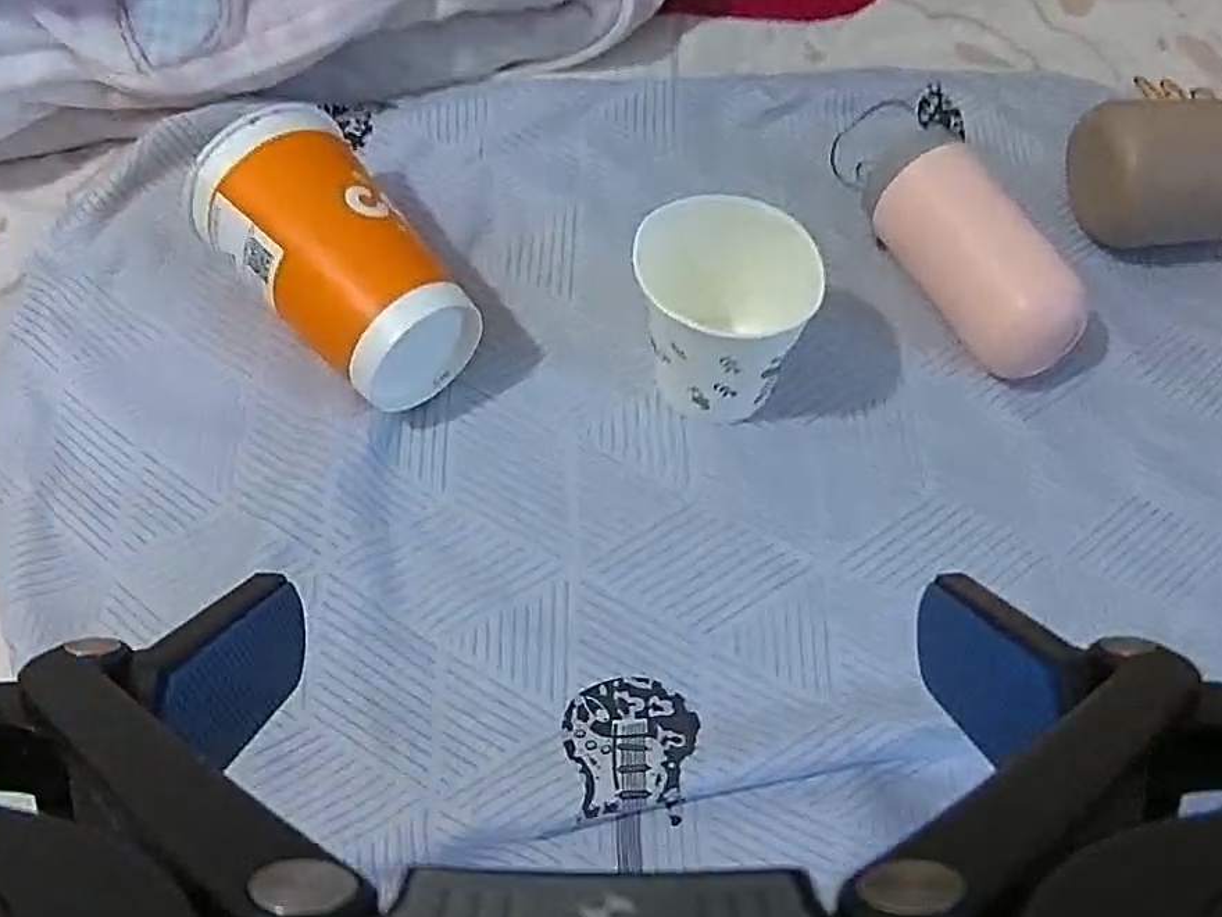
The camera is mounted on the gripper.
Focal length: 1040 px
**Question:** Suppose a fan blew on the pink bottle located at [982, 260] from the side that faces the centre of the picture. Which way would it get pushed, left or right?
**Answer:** right

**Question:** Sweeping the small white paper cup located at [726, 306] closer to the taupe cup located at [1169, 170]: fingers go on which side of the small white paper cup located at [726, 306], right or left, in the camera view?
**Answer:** left

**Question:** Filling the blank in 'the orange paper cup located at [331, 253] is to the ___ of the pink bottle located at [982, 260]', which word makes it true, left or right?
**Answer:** left

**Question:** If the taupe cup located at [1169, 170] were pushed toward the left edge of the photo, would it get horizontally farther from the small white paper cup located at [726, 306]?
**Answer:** no

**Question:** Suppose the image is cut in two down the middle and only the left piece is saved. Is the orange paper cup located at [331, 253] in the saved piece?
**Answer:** yes

